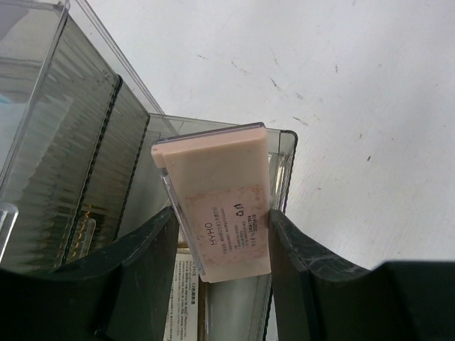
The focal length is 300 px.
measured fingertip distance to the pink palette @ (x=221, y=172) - 3.5cm.
